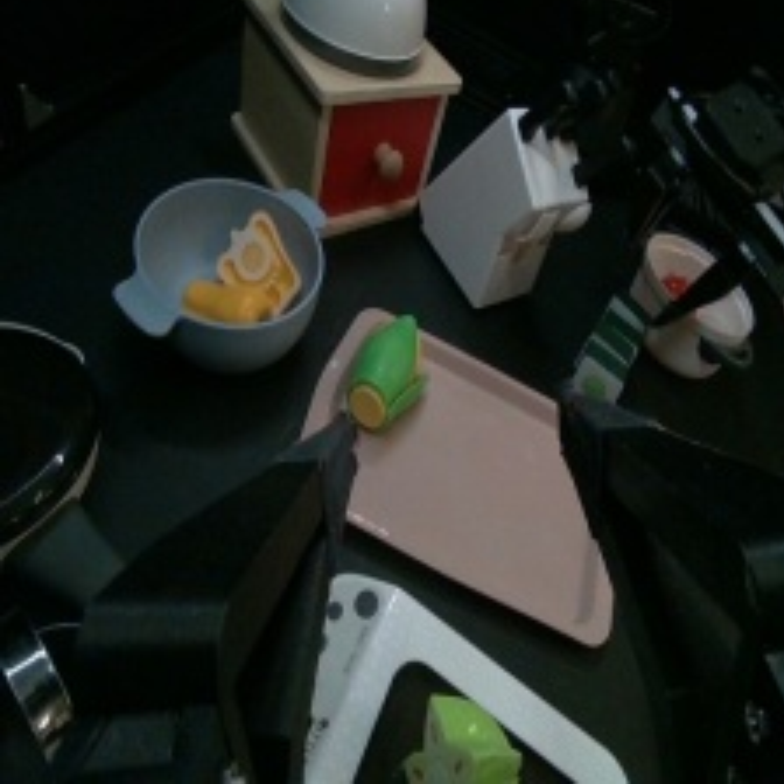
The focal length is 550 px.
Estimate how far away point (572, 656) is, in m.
0.368
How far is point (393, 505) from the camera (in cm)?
38.7
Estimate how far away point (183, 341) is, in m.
0.369
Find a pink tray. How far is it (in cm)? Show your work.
Location: (474, 484)
Edge pixels: (462, 578), (550, 402)
Size in the image = sqrt((550 - 462)**2 + (578 - 402)**2) = 197 px
True size ~ 15.7 cm
Distance = focal length * true size / size in the image = 550 * 15.7 / 197 = 43.8 cm
